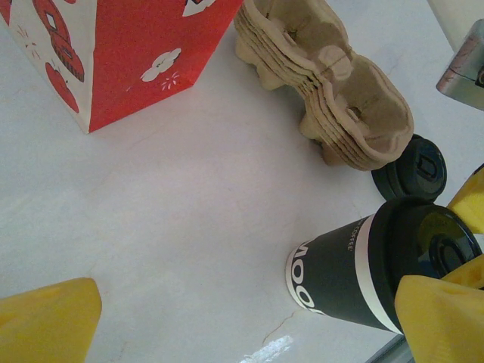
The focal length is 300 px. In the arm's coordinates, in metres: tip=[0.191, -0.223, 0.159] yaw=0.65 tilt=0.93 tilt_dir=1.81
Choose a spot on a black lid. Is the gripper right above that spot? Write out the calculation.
Black lid: at (417, 174)
Where the gripper would land: (153, 296)
Gap right in the image ~ 0.268 m
Gap up in the image ~ 0.126 m
Image right, in the arm's axes = (cos(yaw), sin(yaw)) = (cos(0.65), sin(0.65)) = (0.796, 0.605)
Image up, in the arm's axes = (-sin(yaw), cos(yaw)) = (-0.605, 0.796)
Move = gap right * image right + gap up * image up = 0.268 * (0.796, 0.605) + 0.126 * (-0.605, 0.796) = (0.137, 0.262) m
New position = tip + move = (0.191, -0.223) + (0.137, 0.262) = (0.328, 0.039) m
Length of the move = sqrt(0.137**2 + 0.262**2) = 0.296 m
Lined up (within 0.02 m)? 0.296 >= 0.02, so no
